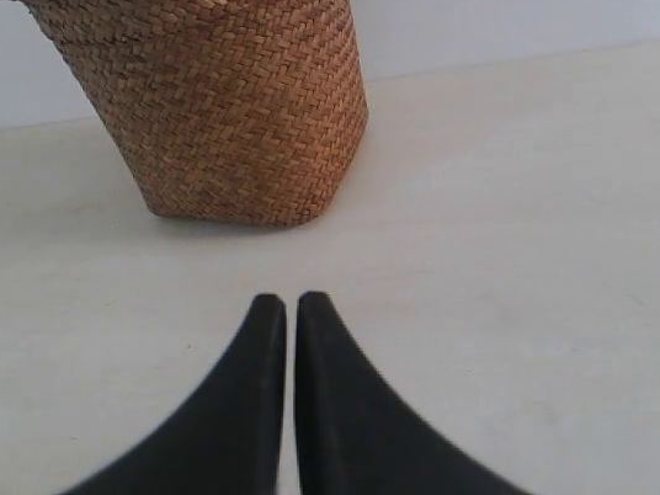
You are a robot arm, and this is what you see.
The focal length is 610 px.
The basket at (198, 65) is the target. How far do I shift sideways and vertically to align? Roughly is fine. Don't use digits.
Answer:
left fifty-five millimetres, up four millimetres
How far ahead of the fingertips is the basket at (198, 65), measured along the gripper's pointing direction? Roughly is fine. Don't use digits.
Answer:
two hundred seventy-one millimetres
